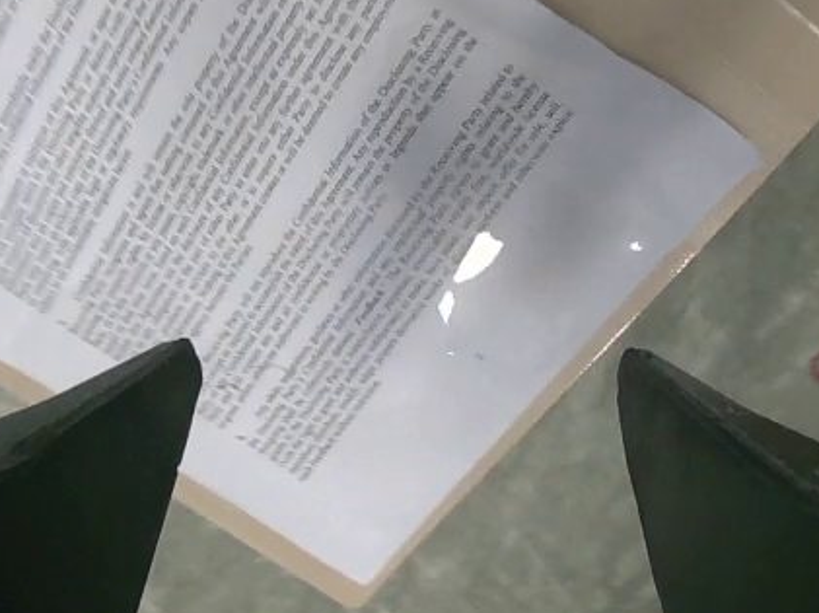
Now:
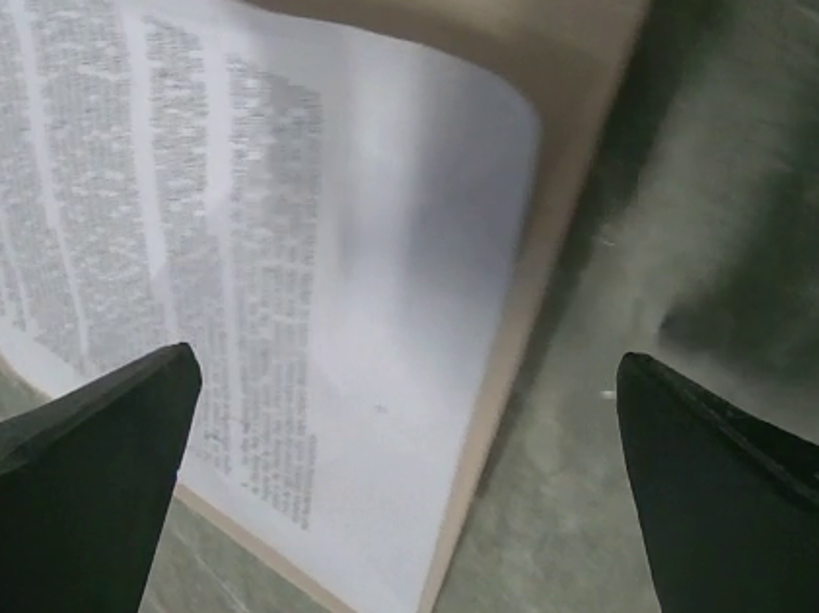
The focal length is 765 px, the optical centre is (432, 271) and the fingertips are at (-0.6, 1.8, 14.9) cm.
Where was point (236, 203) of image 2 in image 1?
[432, 173]
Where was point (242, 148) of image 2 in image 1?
[466, 133]
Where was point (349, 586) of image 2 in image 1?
[322, 536]
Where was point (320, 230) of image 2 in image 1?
[503, 208]
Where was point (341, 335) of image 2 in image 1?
[475, 293]
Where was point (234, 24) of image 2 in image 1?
[531, 42]
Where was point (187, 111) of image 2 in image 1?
[420, 91]
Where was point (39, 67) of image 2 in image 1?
[243, 5]
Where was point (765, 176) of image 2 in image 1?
[787, 231]
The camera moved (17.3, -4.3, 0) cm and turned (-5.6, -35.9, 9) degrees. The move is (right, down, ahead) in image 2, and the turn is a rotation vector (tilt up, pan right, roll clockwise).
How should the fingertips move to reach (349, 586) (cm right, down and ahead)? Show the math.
Same point in image 1: (322, 536)
Lens distortion: small
Corrected for the turn = (322, 536) rotated by (5.6, 35.9, -9) degrees = (872, 456)
Shift in x = 872 − 349 = 523 px
Pixels from centre = 872 − 432 = 440 px
Depth = (focal length × move right − pixels from centre × move ahead) / shift = (765 × 17.3 − 440 × 0) / 523 = (13234.5 − 0) / 523 = 13234.5 / 523 = 25.3 cm
Right of the camera = (x − centre x) × depth / focal length = (349 − 432) × 25.3 / 765 = -2.7 cm
Down from the camera = (y − centre y) × depth / focal length = (586 − 271) × 25.3 / 765 = 10.4 cm
Offset = (right, down, depth) − fingertips = (-2.7, 10.4, 25.3) − (-0.6, 1.8, 14.9) = (-2.1, 8.6, 10.4) cm
Between the fingers? no
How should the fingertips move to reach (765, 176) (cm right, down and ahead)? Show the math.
Same point in image 1: (787, 231)
Lens distortion: small
Corrected for the turn = (787, 231) rotated by (5.6, 35.9, -9) degrees = (1785, -81)
Shift in x = 1785 − 765 = 1020 px
Pixels from centre = 1785 − 432 = 1353 px
Depth = (focal length × move right − pixels from centre × move ahead) / shift = (765 × 17.3 − 1353 × 0) / 1020 = (13234.5 − 0) / 1020 = 13234.5 / 1020 = 13.0 cm
Right of the camera = (x − centre x) × depth / focal length = (765 − 432) × 13.0 / 765 = 5.7 cm
Down from the camera = (y − centre y) × depth / focal length = (176 − 271) × 13.0 / 765 = -1.6 cm
Offset = (right, down, depth) − fingertips = (5.7, -1.6, 13.0) − (-0.6, 1.8, 14.9) = (6.3, -3.4, -1.9) cm
Between the fingers? no
